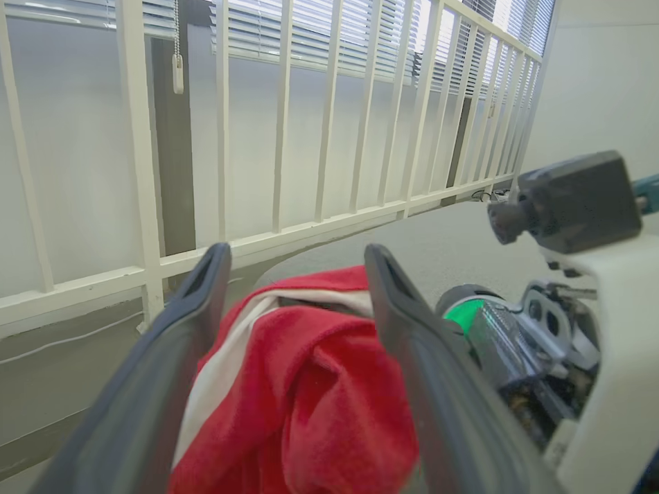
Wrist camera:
### Of the point at (46, 133) and the point at (517, 58), which sits deeper in the scene?
The point at (517, 58).

### Check if the point at (448, 112) is closer to camera than the point at (136, 219). Reply YES or NO.
NO.

### Find the distance between the point at (301, 37) and the camera.
99.3 cm.

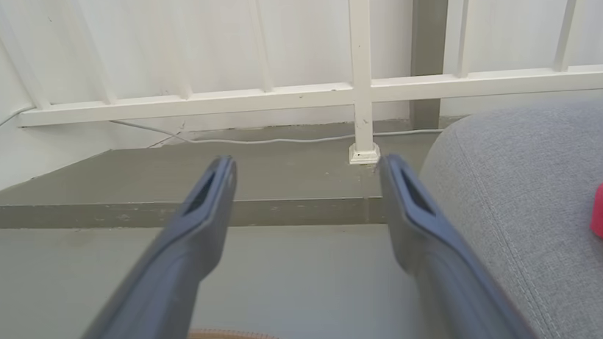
### Of the point at (34, 274) and the point at (536, 217), which sits deeper in the scene?
The point at (34, 274).

### Check if the point at (103, 73) is closer to camera than the point at (257, 82). Reply YES or NO.
YES.

### Find the distance between the point at (551, 38) and the camera.
84.1 cm.

